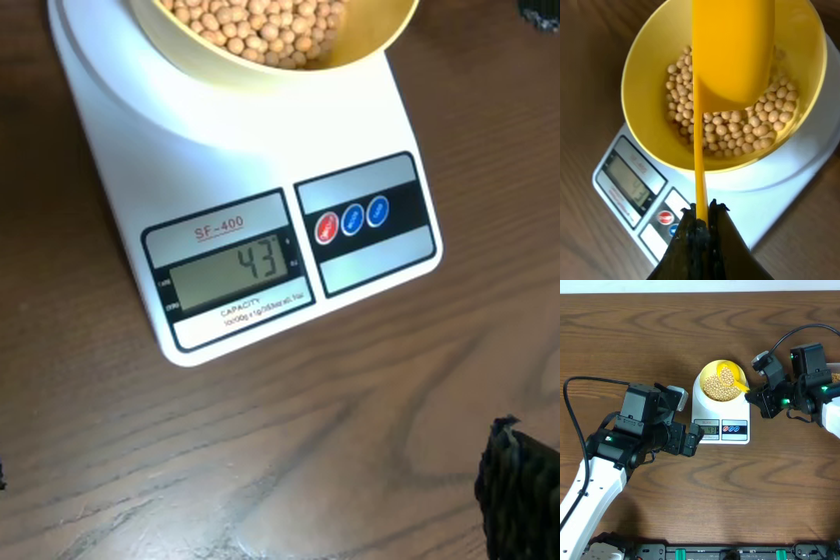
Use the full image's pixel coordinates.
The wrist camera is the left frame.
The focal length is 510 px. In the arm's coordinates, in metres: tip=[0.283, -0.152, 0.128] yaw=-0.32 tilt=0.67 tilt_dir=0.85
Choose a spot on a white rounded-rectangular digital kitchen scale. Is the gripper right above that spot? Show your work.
White rounded-rectangular digital kitchen scale: at (122, 115)
Where the gripper would land: (150, 399)
Offset right in the image ≈ -0.020 m
Offset up in the image ≈ 0.118 m
Image right, in the arm's axes = (cos(yaw), sin(yaw)) = (cos(-0.32), sin(-0.32)) = (0.949, -0.315)
Image up, in the arm's axes = (-sin(yaw), cos(yaw)) = (0.315, 0.949)
Move = offset right × image right + offset up × image up = -0.020 × (0.949, -0.315) + 0.118 × (0.315, 0.949) = (0.018, 0.118) m
New position = tip + move = (0.283, -0.152) + (0.018, 0.118) = (0.301, -0.034) m
Distance to move = √(0.018² + 0.118²) = 0.119 m
Lined up (within 0.02 m)? 0.119 ≥ 0.02, so no
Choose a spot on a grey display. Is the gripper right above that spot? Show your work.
Grey display: at (231, 271)
Where the gripper would land: (150, 399)
Offset right in the image ≈ 0.030 m
Offset up in the image ≈ 0.056 m
Image right, in the arm's axes = (cos(yaw), sin(yaw)) = (cos(-0.32), sin(-0.32)) = (0.949, -0.315)
Image up, in the arm's axes = (-sin(yaw), cos(yaw)) = (0.315, 0.949)
Move = offset right × image right + offset up × image up = 0.030 × (0.949, -0.315) + 0.056 × (0.315, 0.949) = (0.046, 0.044) m
New position = tip + move = (0.283, -0.152) + (0.046, 0.044) = (0.329, -0.108) m
Distance to move = √(0.046² + 0.044²) = 0.064 m
Lined up (within 0.02 m)? 0.064 ≥ 0.02, so no
